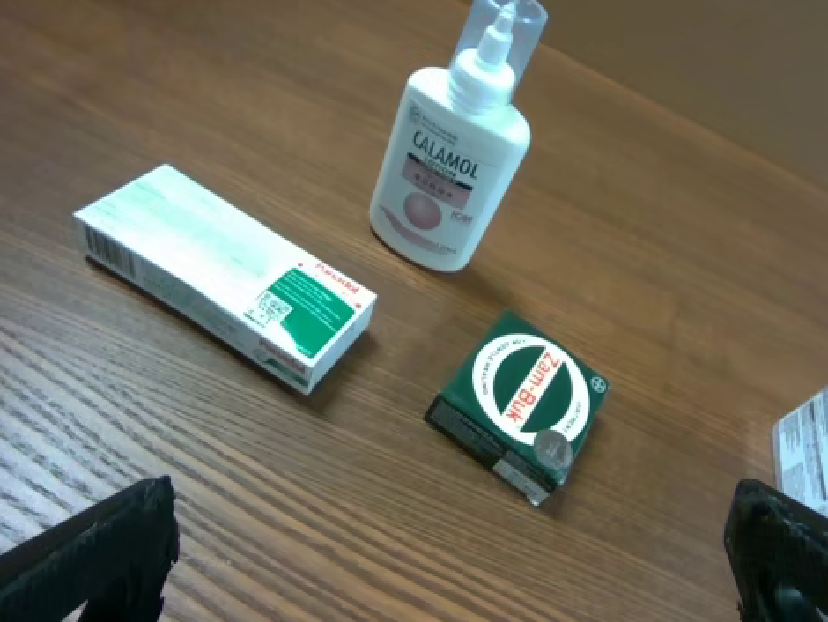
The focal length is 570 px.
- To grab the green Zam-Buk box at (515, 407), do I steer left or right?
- The answer is right.
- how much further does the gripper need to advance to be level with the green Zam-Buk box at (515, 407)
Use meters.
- Still 0.130 m.
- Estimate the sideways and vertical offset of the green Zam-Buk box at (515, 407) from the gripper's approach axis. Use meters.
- It's 0.025 m to the right and 0.075 m down.
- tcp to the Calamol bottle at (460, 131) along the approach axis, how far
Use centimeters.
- 18.9 cm.
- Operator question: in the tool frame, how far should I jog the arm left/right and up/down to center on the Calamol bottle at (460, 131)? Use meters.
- Aligning the claw with the Calamol bottle at (460, 131) in the tool frame takes 0.002 m to the right and 0.030 m up.
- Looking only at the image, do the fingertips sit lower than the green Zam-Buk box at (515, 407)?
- Yes.
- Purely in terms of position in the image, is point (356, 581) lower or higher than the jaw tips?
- Point (356, 581) is lower in the image.
